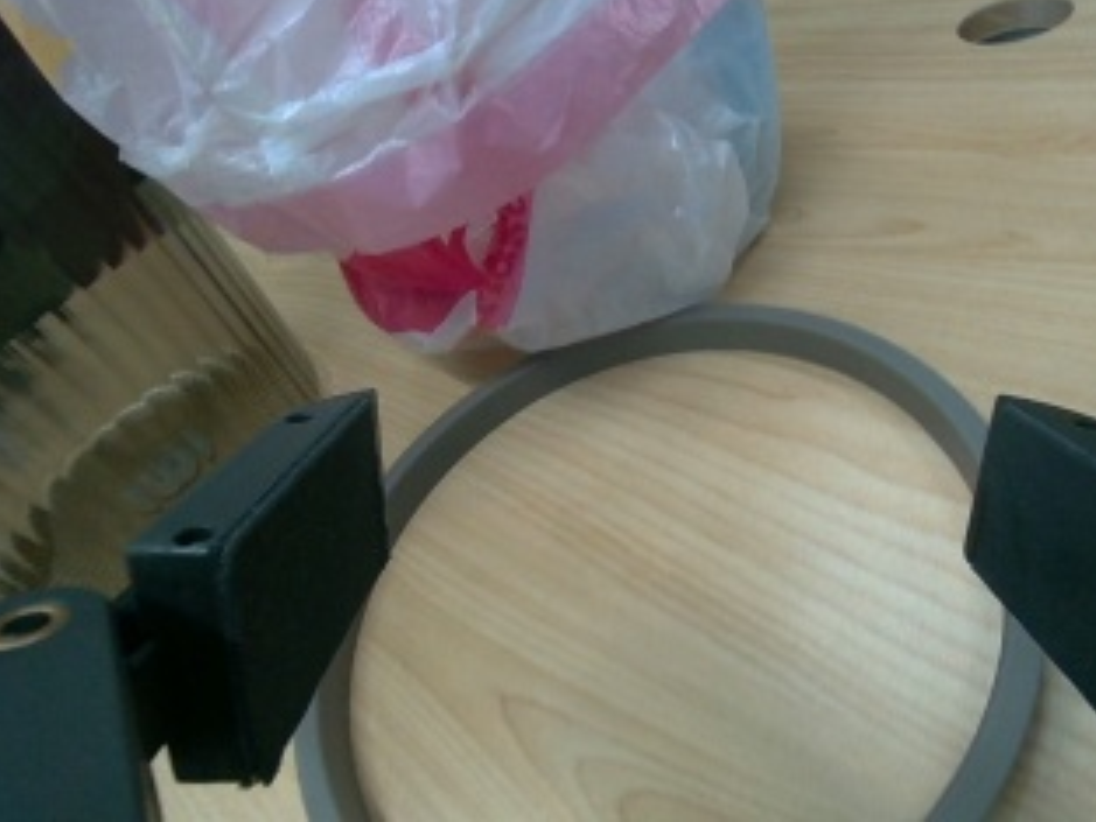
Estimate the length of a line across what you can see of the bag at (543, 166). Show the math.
Actual size ≈ 22.0 cm
Edges: (134, 166), (775, 166)
Apparent size = 775 − 134 = 641 px
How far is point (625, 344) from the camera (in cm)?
29.2
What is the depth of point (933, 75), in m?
0.36
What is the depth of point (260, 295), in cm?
32.7
